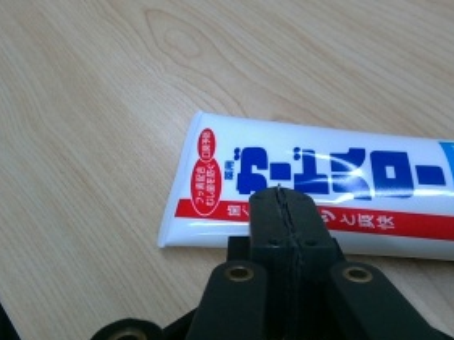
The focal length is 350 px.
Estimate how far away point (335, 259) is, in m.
0.076
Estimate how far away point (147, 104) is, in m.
0.166
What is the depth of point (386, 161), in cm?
11.9
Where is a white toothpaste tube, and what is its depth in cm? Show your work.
Location: (419, 198)
Edges: (374, 254), (381, 134)
Size in the image = sqrt((381 - 374)**2 + (254 - 134)**2) = 120 px
Actual size ~ 4.2 cm
Depth = focal length * actual size / size in the image = 350 * 4.2 / 120 = 12.2 cm
